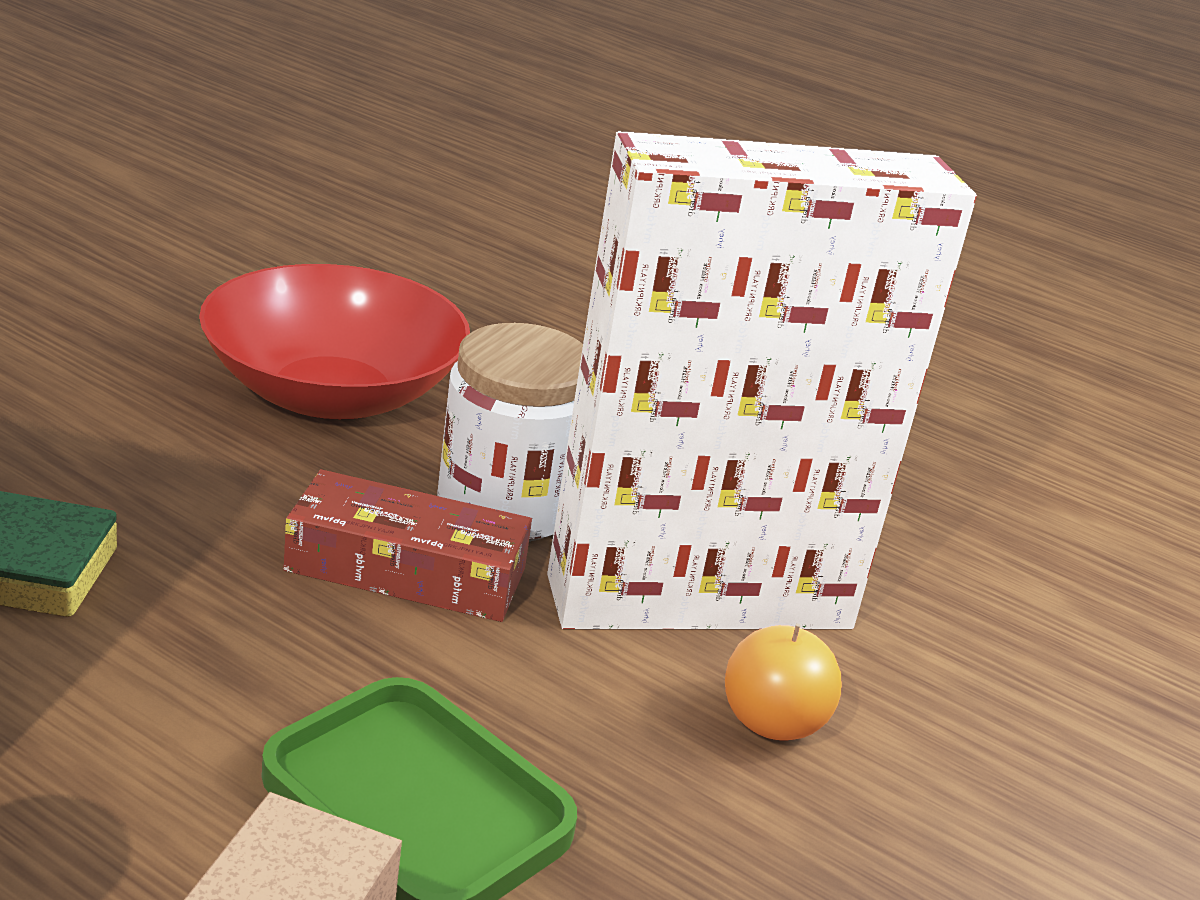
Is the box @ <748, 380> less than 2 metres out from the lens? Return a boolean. true
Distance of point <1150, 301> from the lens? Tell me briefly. Approximately 1.445 metres.
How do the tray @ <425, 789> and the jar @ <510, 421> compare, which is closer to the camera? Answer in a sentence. The tray sits closer.
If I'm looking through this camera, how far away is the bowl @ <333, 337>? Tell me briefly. 1.130 metres from the camera.
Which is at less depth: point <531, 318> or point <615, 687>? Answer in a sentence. The nearer one is point <615, 687>.
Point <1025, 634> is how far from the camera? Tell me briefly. About 0.953 metres.
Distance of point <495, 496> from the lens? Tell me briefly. 0.935 metres from the camera.
